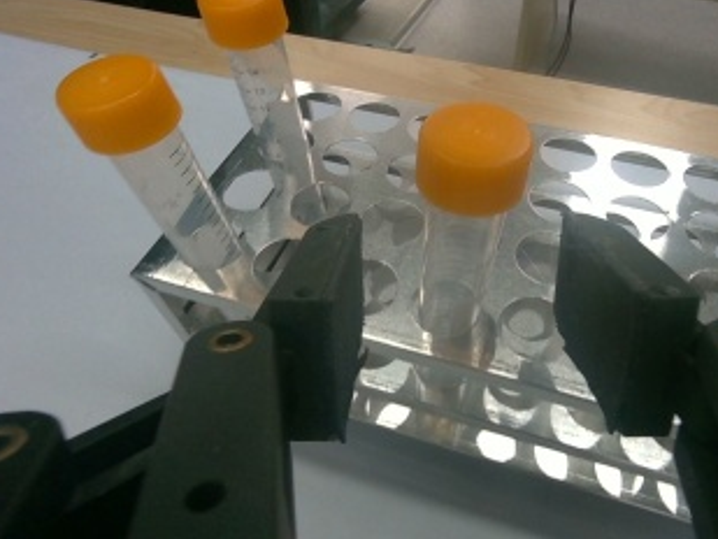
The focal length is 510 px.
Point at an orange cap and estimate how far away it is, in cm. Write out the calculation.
Position in the image: (115, 98)
Endpoints: (72, 127), (164, 81)
Apparent span = √((164 - 72)² + (127 - 81)²) = 103 px
Actual span ≈ 2.0 cm
Distance from the camera = focal length · actual span / apparent span = 510 · 2.0 / 103 = 9.9 cm
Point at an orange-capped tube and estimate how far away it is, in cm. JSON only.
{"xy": [475, 138], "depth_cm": 8.8}
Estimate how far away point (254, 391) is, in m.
0.061
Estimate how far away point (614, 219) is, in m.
0.150
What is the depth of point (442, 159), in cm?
8.6
